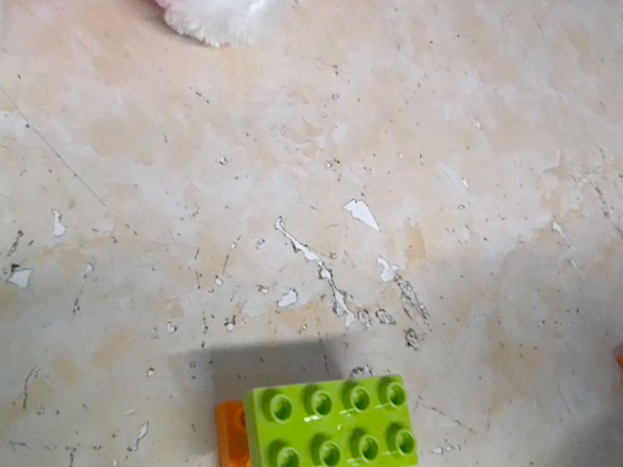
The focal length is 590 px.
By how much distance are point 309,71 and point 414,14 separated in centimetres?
10.2

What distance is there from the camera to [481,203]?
34.8 cm

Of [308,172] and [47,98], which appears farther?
[308,172]

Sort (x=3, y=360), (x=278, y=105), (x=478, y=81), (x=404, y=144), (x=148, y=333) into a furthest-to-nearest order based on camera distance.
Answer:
(x=478, y=81), (x=404, y=144), (x=278, y=105), (x=148, y=333), (x=3, y=360)

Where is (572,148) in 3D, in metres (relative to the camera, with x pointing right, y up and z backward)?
(0.174, 0.053, -0.414)

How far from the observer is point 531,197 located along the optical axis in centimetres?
37.5

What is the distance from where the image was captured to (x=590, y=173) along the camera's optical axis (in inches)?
16.32

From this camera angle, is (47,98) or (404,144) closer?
(47,98)

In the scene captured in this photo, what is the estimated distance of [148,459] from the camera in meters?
0.210

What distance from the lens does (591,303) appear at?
1.202 ft

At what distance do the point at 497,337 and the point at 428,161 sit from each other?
9.7cm

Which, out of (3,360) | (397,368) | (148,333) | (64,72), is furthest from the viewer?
(397,368)

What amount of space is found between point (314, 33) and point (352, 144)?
0.065 m

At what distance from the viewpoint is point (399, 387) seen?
8.76 inches

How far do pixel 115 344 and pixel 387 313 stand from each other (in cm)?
13.0

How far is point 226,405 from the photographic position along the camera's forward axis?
0.225 m

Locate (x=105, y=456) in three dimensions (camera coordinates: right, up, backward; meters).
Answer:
(-0.074, -0.075, -0.204)

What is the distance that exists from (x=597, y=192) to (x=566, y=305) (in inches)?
3.79

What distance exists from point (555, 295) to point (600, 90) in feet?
0.608

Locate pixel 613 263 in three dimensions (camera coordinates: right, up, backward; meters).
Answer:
(0.190, -0.019, -0.391)

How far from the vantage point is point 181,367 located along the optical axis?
0.750 feet

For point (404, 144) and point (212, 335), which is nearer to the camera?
point (212, 335)

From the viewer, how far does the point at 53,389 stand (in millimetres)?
203
